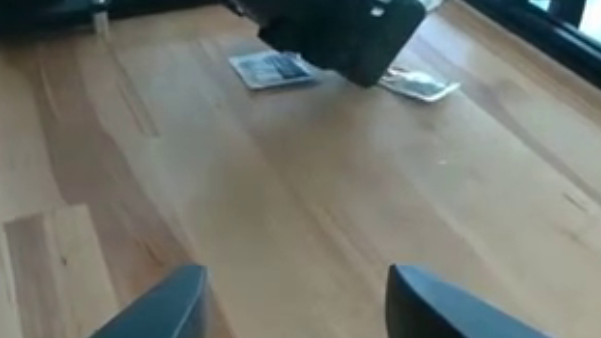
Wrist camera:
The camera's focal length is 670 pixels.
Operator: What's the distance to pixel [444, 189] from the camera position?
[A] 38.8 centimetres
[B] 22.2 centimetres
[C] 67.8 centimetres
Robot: A
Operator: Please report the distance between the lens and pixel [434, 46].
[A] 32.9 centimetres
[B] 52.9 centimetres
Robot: B
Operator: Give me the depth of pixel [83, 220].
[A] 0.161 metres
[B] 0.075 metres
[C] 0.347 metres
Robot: C
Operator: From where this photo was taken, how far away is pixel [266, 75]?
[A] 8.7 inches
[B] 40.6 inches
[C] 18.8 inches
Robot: C
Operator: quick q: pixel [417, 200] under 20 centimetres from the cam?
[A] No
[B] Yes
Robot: A
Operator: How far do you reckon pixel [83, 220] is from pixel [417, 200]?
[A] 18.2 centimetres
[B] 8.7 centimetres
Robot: A
